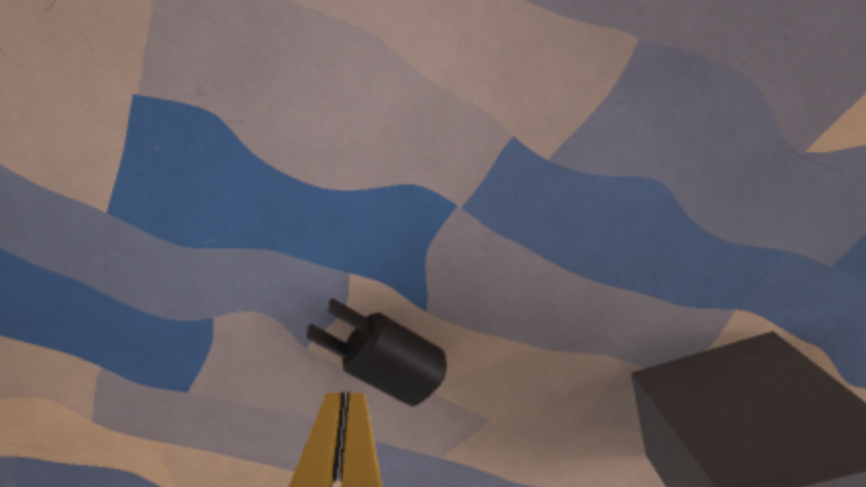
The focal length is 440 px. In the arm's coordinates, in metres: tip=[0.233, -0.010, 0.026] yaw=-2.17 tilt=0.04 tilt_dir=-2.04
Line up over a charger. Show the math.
Charger: at (385, 355)
Spot straight below the gripper: (347, 365)
Error right in the picture ≈ 0.013 m
Error up in the picture ≈ 0.006 m
Picture right, in the arm's axes = (cos(yaw), sin(yaw)) = (cos(-2.17), sin(-2.17)) = (-0.564, -0.826)
Picture up, in the arm's axes = (-sin(yaw), cos(yaw)) = (0.826, -0.564)
Move = error right × picture right + error up × picture up = 0.013 × (-0.564, -0.826) + 0.006 × (0.826, -0.564) = (-0.002, -0.014) m
New position = tip + move = (0.233, -0.010) + (-0.002, -0.014) = (0.231, -0.024) m
Length of the move = √((-0.002)² + (-0.014)²) = 0.014 m
Lined up before moving (within 0.02 m)? 0.014 < 0.02, so yes
